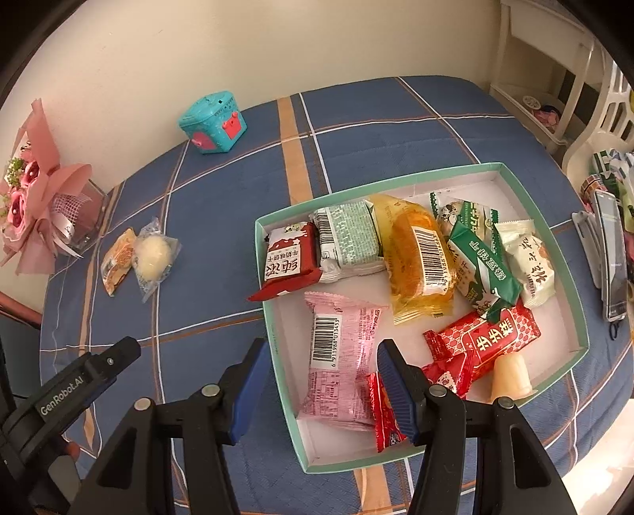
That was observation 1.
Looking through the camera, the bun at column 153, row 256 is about 227 millimeters away.
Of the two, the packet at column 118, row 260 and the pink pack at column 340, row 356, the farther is the packet.
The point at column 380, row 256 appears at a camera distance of 196 millimeters.
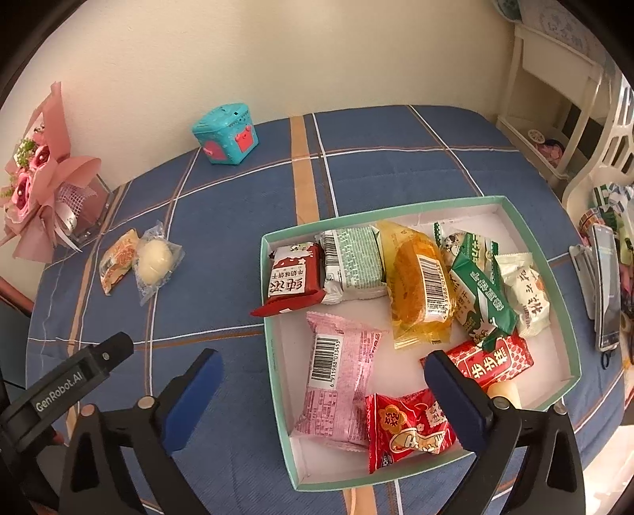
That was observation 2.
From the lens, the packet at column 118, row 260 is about 253 millimeters away.
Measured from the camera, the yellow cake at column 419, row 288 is 159 millimeters away.
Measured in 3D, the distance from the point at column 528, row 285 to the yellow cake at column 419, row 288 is 136 millimeters.
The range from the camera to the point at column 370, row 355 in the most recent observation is 167 millimeters.
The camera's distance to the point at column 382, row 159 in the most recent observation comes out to 298 millimeters.
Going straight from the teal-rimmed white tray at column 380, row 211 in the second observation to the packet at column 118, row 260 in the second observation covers 344 millimeters.
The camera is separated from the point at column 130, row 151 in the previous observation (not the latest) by 345 millimeters.
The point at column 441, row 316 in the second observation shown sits 156 millimeters from the camera.
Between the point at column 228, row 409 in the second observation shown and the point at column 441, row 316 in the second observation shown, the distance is 194 millimeters.
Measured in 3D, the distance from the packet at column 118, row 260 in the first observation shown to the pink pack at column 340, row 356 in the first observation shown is 325 millimeters.
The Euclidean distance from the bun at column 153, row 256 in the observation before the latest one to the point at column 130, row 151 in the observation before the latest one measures 349 millimeters.
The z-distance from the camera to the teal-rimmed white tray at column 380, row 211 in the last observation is 225 millimeters.
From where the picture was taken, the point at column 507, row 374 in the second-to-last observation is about 136 millimeters away.
